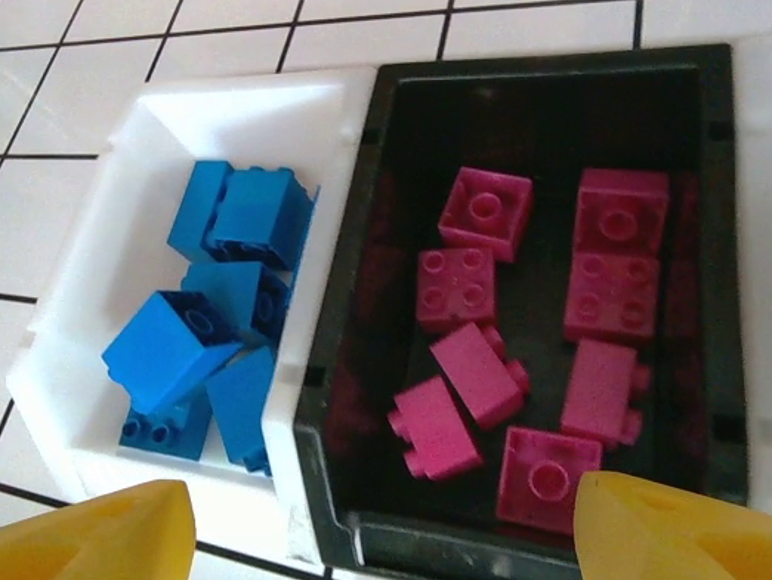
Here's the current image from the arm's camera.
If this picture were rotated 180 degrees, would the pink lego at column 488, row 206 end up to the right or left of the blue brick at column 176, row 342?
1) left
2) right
1)
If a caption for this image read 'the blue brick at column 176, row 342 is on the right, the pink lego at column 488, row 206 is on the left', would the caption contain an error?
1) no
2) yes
2)
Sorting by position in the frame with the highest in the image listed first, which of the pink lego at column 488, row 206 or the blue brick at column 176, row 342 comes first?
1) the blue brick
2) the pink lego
2)
